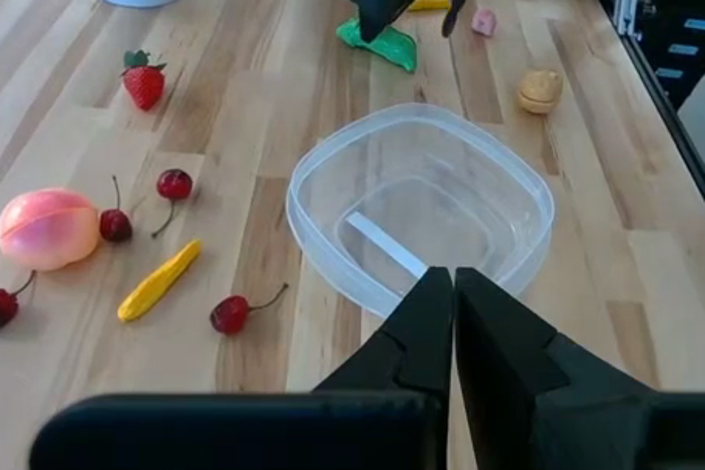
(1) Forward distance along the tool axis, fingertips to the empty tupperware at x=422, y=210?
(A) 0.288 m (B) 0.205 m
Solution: (A) 0.288 m
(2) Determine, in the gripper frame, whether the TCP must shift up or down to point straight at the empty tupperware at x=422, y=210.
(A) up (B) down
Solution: (B) down
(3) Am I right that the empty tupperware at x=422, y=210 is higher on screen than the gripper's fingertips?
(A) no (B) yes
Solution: (B) yes
